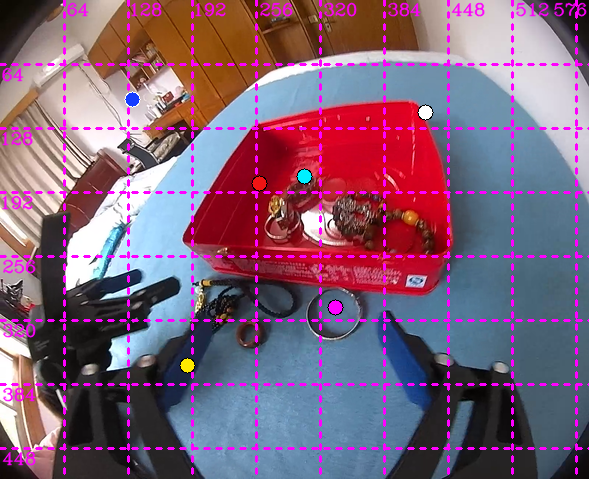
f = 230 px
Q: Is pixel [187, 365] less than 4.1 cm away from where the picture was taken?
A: no
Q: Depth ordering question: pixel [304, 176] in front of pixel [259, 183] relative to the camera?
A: yes
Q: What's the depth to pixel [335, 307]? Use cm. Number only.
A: 18.4
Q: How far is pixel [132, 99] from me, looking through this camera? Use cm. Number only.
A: 195.4
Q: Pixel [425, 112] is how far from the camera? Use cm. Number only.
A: 28.5
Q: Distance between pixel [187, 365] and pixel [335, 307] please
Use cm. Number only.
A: 13.5
